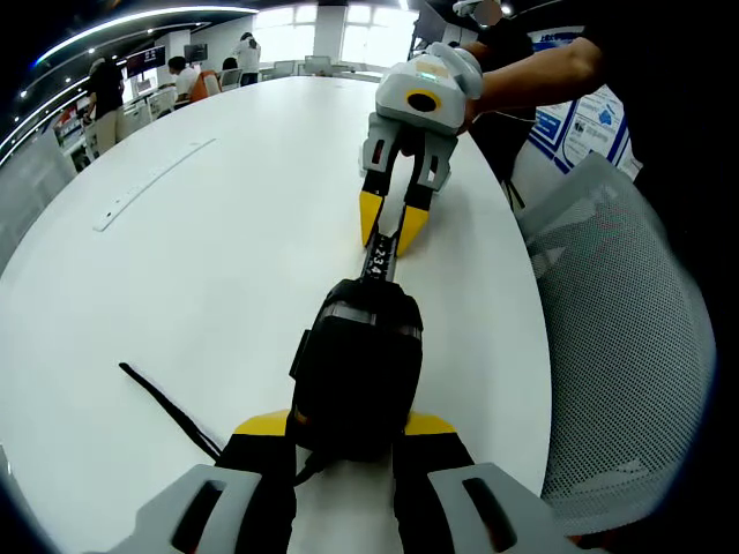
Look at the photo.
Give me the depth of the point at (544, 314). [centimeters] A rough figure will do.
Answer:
That's 26 centimeters.
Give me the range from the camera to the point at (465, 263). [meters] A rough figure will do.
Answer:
Approximately 0.24 meters.
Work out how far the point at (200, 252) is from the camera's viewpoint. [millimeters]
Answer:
About 202 millimeters.
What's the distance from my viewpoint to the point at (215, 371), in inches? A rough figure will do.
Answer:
It's about 6 inches away.
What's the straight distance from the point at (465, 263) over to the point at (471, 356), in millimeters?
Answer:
Best guess: 104 millimeters.
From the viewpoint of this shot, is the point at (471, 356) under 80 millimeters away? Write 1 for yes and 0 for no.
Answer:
0
